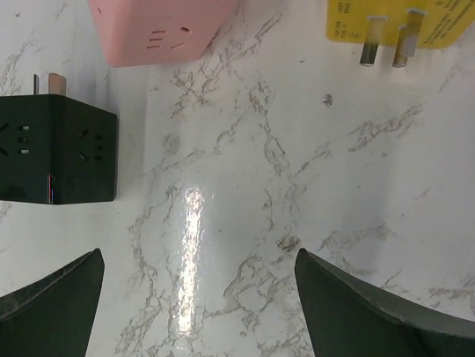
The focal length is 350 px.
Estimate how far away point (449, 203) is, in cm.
17.6
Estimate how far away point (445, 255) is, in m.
0.178
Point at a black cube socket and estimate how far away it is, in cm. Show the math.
Position in the image: (48, 145)
Opposite edges: (48, 94), (48, 203)
Apparent span = 203 - 94 = 109 px
Real span ≈ 5.7 cm
Distance = focal length * real span / apparent span = 350 * 5.7 / 109 = 18.3 cm
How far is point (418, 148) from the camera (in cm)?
17.9
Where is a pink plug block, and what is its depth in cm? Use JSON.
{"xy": [140, 31], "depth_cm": 16.3}
